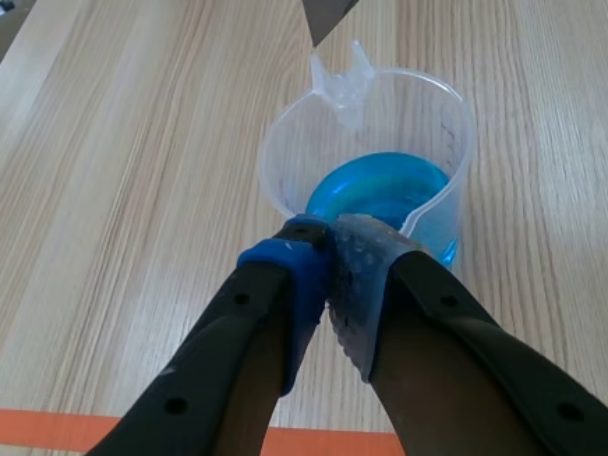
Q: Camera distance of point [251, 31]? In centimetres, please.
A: 46.1
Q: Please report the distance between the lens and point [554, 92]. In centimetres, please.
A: 34.0
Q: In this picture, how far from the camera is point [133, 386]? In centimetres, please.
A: 29.6
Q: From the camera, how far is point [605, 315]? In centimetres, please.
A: 25.6
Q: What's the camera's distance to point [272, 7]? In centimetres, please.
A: 47.1
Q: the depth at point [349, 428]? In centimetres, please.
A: 25.5
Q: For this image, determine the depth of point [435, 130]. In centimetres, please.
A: 26.5
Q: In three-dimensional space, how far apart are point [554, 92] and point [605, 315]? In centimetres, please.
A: 14.9
